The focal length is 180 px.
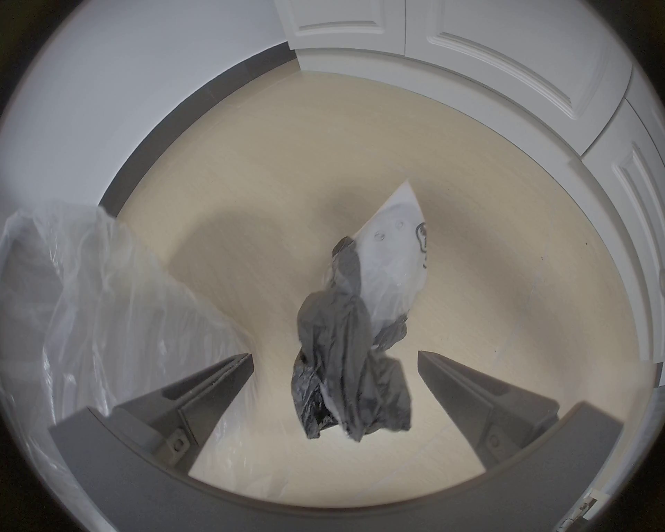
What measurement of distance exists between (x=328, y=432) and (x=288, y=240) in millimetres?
238

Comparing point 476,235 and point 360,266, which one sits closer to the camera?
point 360,266

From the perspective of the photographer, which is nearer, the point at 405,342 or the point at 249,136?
the point at 405,342

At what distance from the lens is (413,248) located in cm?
12.8

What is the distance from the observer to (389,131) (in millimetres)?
263

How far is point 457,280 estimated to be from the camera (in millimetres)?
183

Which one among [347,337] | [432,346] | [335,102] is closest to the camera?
[347,337]

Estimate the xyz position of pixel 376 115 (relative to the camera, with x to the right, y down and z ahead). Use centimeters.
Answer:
(8.6, -29.8, 28.1)

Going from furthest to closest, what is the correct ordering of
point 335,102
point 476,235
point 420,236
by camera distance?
point 335,102 → point 476,235 → point 420,236

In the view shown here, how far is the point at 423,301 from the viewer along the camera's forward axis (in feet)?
0.604

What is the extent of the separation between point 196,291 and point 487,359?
0.402 meters

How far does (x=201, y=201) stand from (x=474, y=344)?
48.2 centimetres

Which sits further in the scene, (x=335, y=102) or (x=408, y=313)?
(x=335, y=102)

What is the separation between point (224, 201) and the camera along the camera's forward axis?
27.3cm

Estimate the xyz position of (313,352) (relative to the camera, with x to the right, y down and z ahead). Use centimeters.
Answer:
(-1.1, 4.7, 9.4)

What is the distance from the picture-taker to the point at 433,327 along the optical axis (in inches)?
6.88

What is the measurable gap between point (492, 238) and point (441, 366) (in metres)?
0.216

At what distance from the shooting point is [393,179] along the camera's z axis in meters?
0.233

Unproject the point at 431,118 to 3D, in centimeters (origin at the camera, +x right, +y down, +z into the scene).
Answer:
(19.5, -29.5, 26.3)

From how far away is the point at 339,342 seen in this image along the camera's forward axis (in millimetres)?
84

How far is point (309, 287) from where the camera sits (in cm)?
20.8

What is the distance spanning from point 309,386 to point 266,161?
339mm

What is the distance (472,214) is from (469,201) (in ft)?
0.071
